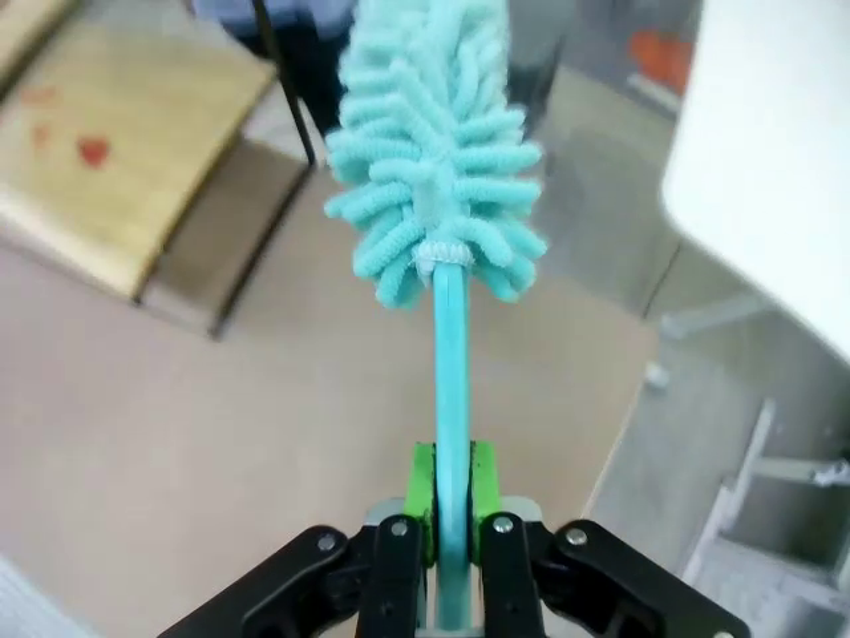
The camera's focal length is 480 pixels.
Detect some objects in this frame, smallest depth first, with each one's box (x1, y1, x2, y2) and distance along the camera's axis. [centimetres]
1. wooden shelf: [0, 20, 274, 298]; 29.4 cm
2. wooden shelf: [141, 140, 307, 330]; 44.4 cm
3. white table: [661, 0, 850, 360]; 50.1 cm
4. white metal stand: [681, 400, 850, 635]; 105.6 cm
5. orange object: [630, 31, 693, 94]; 147.6 cm

